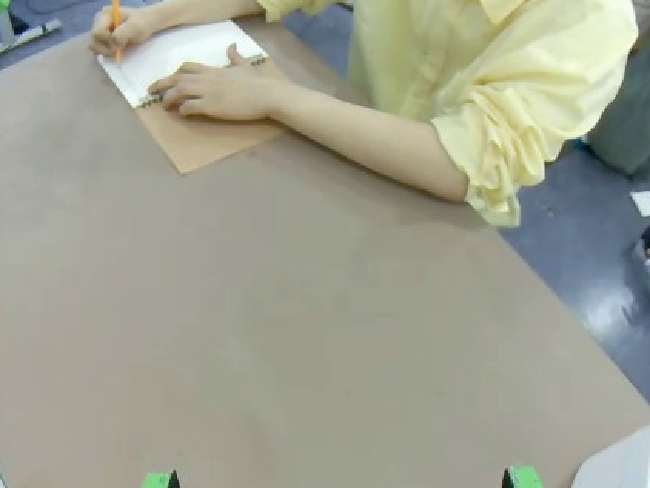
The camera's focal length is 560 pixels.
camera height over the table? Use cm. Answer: It's 49 centimetres up.
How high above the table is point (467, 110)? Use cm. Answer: Its height is 10 centimetres.
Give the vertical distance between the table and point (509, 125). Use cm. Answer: Its height is 11 centimetres.
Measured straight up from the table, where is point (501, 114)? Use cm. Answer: Its height is 12 centimetres.
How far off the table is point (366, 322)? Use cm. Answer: It's 0 centimetres up.
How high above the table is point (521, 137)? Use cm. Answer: Its height is 11 centimetres.
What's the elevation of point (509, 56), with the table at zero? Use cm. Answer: It's 16 centimetres up.
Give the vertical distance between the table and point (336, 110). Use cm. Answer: Its height is 5 centimetres.
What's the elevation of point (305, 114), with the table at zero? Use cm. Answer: Its height is 4 centimetres.
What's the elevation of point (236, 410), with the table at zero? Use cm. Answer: Its height is 0 centimetres.
